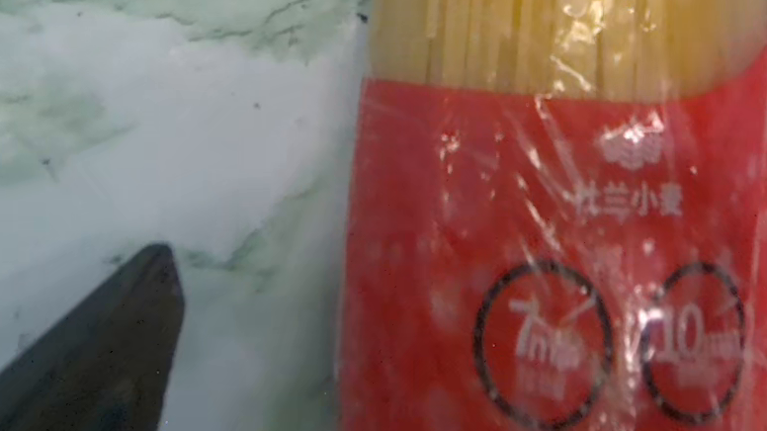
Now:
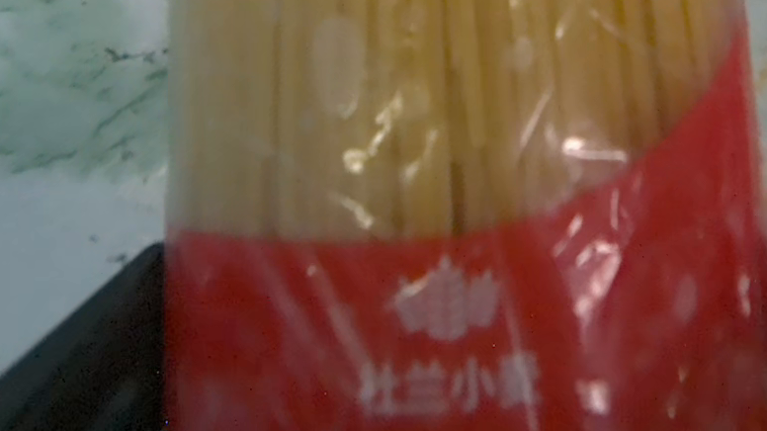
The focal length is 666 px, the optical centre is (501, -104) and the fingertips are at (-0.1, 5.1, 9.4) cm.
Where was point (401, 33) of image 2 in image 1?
out of view
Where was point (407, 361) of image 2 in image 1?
[605, 180]
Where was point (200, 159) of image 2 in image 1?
[444, 34]
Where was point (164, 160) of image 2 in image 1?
[328, 48]
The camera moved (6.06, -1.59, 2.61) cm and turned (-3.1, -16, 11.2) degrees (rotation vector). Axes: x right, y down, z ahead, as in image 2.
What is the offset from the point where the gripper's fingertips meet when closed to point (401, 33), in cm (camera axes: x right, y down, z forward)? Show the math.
In image 1: out of view, so can't triangulate
Depth ≈ 7.4 cm
Right of the camera = (x − centre x) × depth ÷ focal length = (401 − 501) × 7.4 ÷ 666 = -1.1 cm
Down from the camera = (y − centre y) × depth ÷ focal length = (33 − (-104)) × 7.4 ÷ 666 = 1.5 cm
Offset = (right, down, depth) − fingertips = (-1.1, 1.5, 7.4) − (-0.1, 5.1, 9.4) = (-1.0, -3.6, -2.0) cm
If I closed now, would that point be between the fingertips? no
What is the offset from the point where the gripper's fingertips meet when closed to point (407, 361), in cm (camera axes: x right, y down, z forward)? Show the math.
In image 1: (605, 180)
Lens distortion: small
With the camera's turn undone = (605, 180) rotated by (3.1, 16, -11.2) degrees = (860, 118)
Shift in x = 860 − 407 = 453 px
Pixels from centre = 860 − 501 = 359 px
Depth = (focal length × move right − pixels from centre × move ahead) ÷ shift = (666 × 6.06 − 359 × 2.61) ÷ 453 = (4035.96 − 936.99) ÷ 453 = 3098.97 ÷ 453 = 6.8 cm
Right of the camera ≈ -1.0 cm
Down from the camera ≈ 4.5 cm
Offset = (right, down, depth) − fingertips = (-1.0, 4.5, 6.8) − (-0.1, 5.1, 9.4) = (-0.9, -0.6, -2.6) cm
If I closed now, would that point be between the fingertips? maybe
